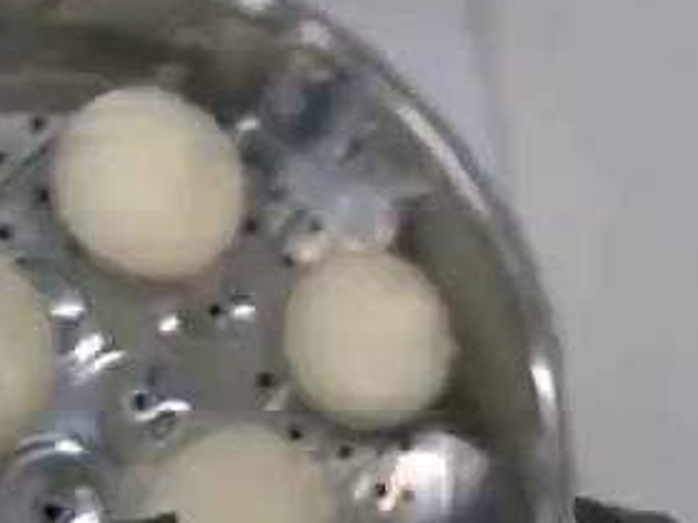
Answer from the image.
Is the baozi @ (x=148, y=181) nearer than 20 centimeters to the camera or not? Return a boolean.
False
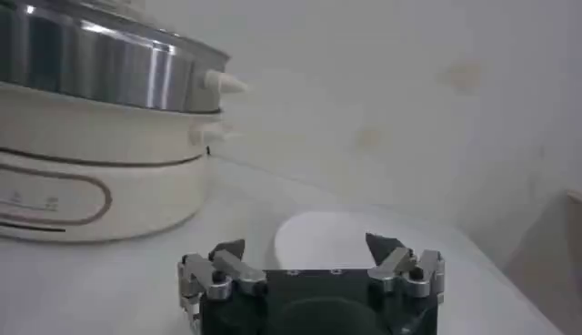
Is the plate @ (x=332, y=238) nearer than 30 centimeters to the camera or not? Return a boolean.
False
